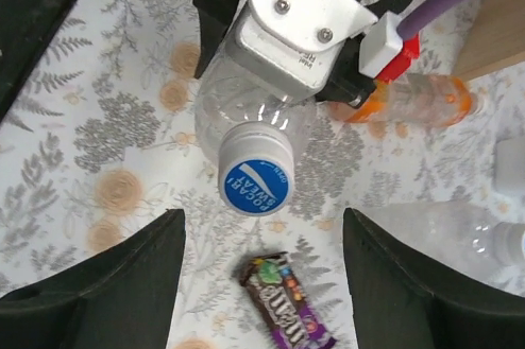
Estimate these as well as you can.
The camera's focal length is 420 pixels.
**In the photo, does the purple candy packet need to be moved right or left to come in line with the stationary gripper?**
left

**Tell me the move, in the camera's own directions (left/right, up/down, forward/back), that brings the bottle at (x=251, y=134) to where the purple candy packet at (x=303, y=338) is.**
4.3 cm right, 18.7 cm down, 25.5 cm forward

